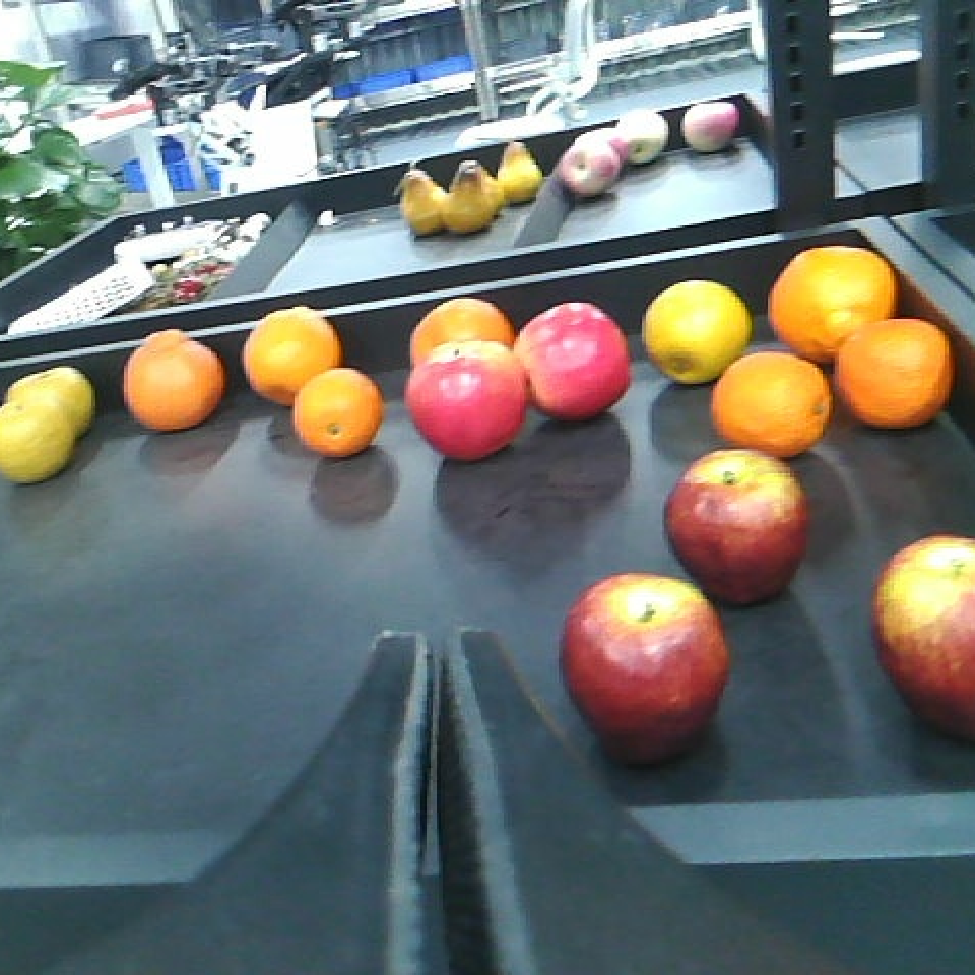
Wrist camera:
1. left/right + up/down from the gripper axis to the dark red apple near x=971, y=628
21.9 centimetres to the right, 13.8 centimetres down
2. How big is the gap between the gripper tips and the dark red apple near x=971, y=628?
35.8 centimetres
